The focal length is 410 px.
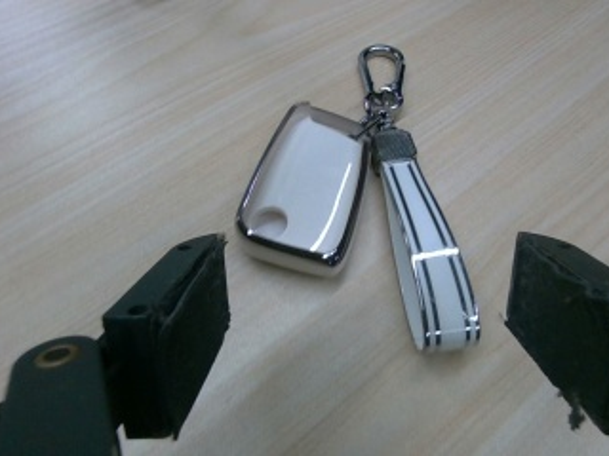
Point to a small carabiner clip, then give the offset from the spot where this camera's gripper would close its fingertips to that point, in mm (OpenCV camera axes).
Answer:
(383, 65), offset (20, -87, 86)

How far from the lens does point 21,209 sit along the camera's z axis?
166 mm

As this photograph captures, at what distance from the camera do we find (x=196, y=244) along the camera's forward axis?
0.308 ft

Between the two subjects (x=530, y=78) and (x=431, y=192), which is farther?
(x=530, y=78)

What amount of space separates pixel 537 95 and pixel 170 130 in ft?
0.556

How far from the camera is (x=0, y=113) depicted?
19.0 cm

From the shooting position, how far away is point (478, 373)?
129 mm

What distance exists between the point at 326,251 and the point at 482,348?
61 millimetres

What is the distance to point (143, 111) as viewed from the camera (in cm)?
18.9

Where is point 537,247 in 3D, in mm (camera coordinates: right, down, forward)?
(49, 4, 83)

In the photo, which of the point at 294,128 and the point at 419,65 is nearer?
the point at 294,128

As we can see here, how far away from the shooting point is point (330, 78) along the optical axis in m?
0.195

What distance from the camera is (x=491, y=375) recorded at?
0.422 feet

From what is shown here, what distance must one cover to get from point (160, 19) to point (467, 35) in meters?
0.159

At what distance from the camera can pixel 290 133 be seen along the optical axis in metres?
0.162

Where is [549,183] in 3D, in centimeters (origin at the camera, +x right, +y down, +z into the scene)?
(10.2, -1.9, 16.3)

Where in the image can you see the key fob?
[305,190]

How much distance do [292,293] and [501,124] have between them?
0.397 feet

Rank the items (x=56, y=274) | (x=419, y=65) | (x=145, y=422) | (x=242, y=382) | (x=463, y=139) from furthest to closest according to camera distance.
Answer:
(x=419, y=65), (x=463, y=139), (x=56, y=274), (x=242, y=382), (x=145, y=422)
